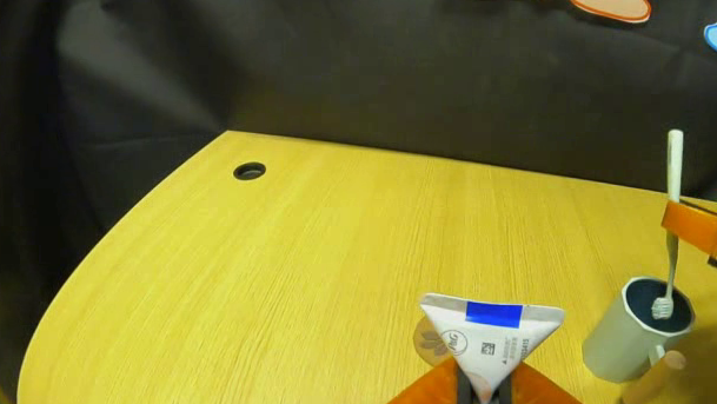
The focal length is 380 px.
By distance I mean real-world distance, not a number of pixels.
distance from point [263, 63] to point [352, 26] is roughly 0.171 metres
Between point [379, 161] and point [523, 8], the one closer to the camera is point [523, 8].
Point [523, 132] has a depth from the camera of 0.569 metres.
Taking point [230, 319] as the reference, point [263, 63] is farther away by 0.221 metres.
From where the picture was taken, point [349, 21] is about 0.520 metres away.
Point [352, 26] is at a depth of 0.524 metres.
